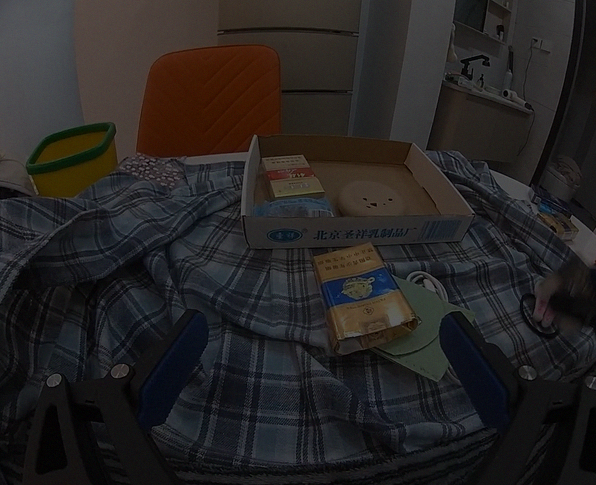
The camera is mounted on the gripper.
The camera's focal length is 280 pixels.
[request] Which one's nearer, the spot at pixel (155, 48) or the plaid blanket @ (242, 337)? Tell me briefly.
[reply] Should be the plaid blanket @ (242, 337).
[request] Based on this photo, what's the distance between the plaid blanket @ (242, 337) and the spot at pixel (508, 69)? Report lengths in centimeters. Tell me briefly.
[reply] Around 233.2 cm, point to point.
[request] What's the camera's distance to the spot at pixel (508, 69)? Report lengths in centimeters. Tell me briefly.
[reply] Looks like 128.8 cm.
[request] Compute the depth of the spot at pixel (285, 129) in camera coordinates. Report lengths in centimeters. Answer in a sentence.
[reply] The depth is 102.0 cm.
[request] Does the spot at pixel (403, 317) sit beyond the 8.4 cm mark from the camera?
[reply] Yes.
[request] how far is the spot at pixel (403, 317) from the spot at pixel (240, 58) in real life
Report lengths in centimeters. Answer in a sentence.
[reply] That's roughly 59.9 cm.
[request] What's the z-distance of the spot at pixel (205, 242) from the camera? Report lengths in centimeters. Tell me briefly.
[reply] 26.5 cm, roughly.
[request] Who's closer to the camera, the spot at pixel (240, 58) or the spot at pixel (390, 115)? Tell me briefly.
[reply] The spot at pixel (240, 58), I think.
